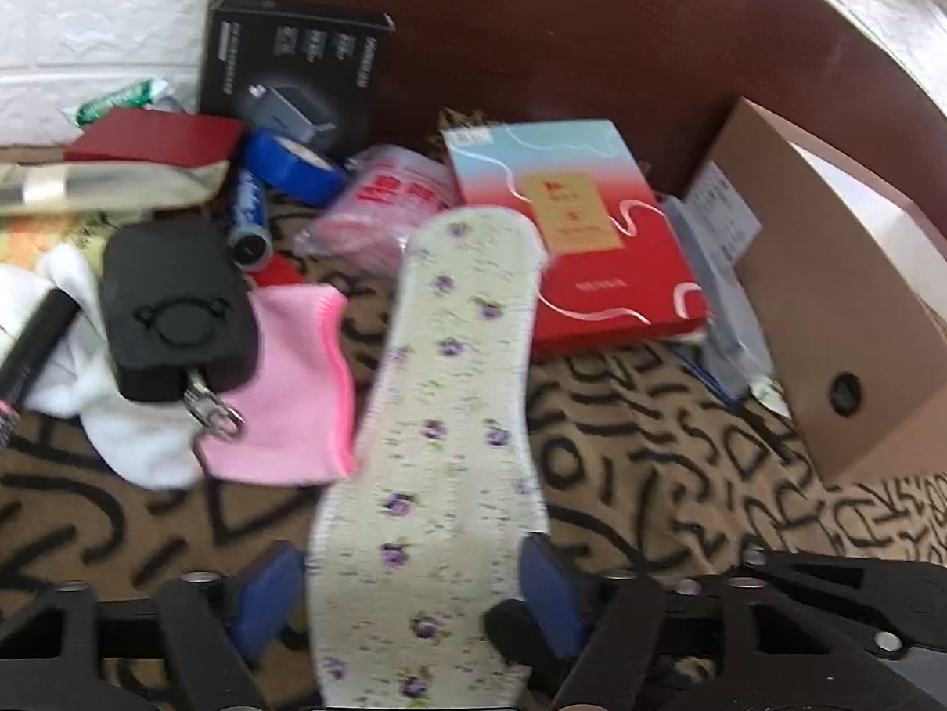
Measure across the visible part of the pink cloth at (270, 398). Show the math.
Real size ≈ 6.9 cm
Edges: (264, 287), (275, 485)
Size in the image = √((275 − 264)² + (485 − 287)²) = 198 px
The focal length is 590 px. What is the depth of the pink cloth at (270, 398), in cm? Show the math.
Distance from the camera = focal length × real size / size in the image = 590 × 6.9 / 198 = 20.6 cm
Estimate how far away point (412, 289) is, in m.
0.229
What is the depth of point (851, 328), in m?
0.274
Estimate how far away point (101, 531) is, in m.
0.169
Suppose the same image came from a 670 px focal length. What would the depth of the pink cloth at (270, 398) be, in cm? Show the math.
Distance from the camera = focal length × real size / size in the image = 670 × 6.9 / 198 = 23.3 cm
